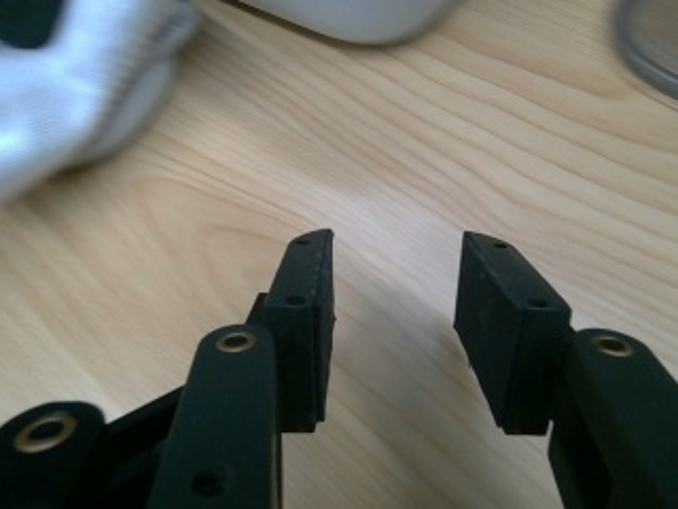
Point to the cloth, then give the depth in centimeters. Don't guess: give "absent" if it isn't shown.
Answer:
[7, 117], 13.7 centimeters
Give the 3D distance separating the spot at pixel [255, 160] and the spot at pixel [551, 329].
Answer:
10.9 centimeters.
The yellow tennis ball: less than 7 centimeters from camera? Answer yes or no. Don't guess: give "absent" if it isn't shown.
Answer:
absent
